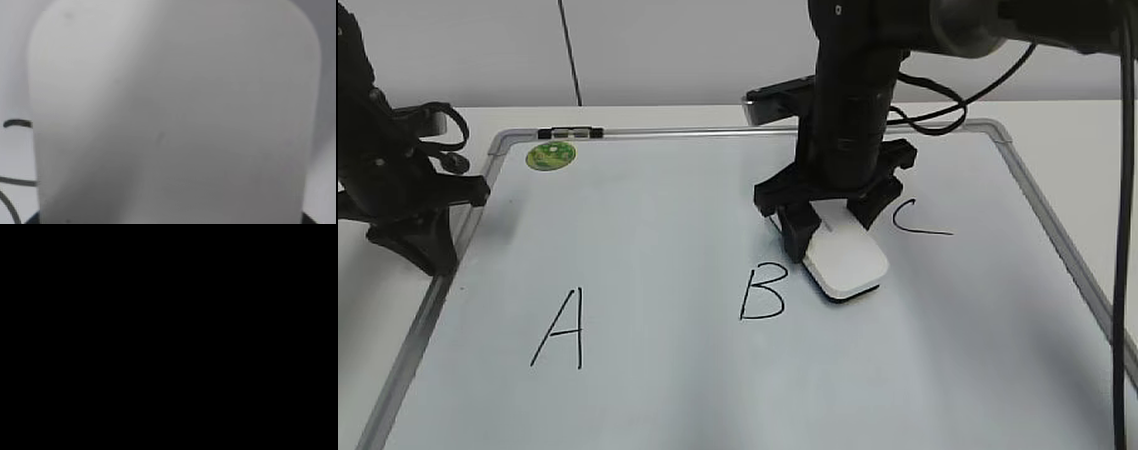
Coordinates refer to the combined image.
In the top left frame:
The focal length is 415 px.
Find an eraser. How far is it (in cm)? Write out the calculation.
Position in the image: (173, 170)
Edges: (36, 175), (305, 175)
Size in the image = 305 - 36 = 269 px
Real size ~ 6.3 cm
Distance from the camera = focal length * real size / size in the image = 415 * 6.3 / 269 = 9.7 cm
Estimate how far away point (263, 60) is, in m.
0.091
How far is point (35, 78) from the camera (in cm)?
9.3
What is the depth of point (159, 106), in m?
0.094
